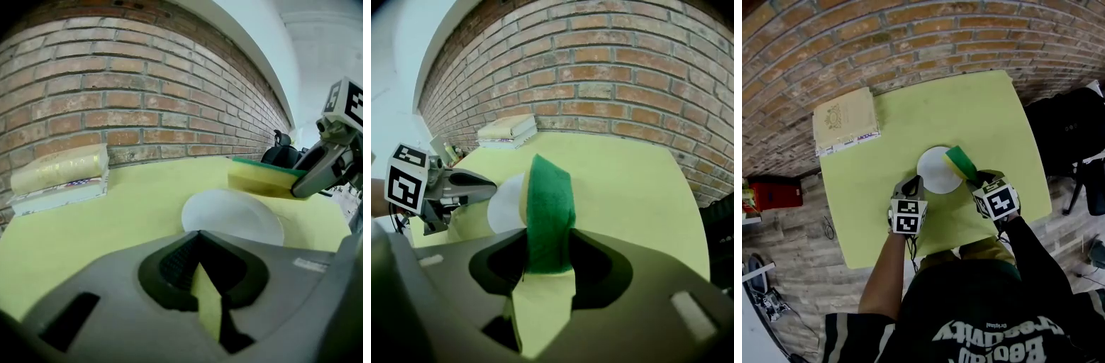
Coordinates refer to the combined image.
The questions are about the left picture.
In the actual world, the plate at (233, 217) is how far from the spot at pixel (254, 96)?
Options: 1.638 metres | 0.488 metres | 0.894 metres | 0.266 metres
0.894 metres
How far does the camera sit from the spot at pixel (272, 163)?
Options: 0.366 metres | 0.538 metres | 0.249 metres
0.538 metres
Could you estimate how far the spot at pixel (196, 137) is from the camera?
Options: 0.264 metres | 0.448 metres | 0.156 metres | 0.761 metres
0.448 metres
how far is it the spot at pixel (178, 117) to the spot at pixel (111, 149)
Options: 0.165 metres | 0.261 metres | 0.414 metres | 0.104 metres
0.261 metres
What is the true 3D distance from the spot at pixel (195, 236) to the spot at pixel (196, 137)?
Options: 0.264 metres | 0.434 metres
0.434 metres
Tell me how far into the scene the plate at (233, 217) sits, measured from the camera.
Options: 0.054 metres | 0.090 metres | 0.152 metres | 0.032 metres
0.152 metres
Determine whether the spot at pixel (168, 218) is positioned farther from the camera than the spot at pixel (195, 236).
Options: No | Yes
Yes
Who's closer to the camera, the spot at pixel (254, 96) or the spot at pixel (111, 149)?
Options: the spot at pixel (254, 96) | the spot at pixel (111, 149)
the spot at pixel (111, 149)
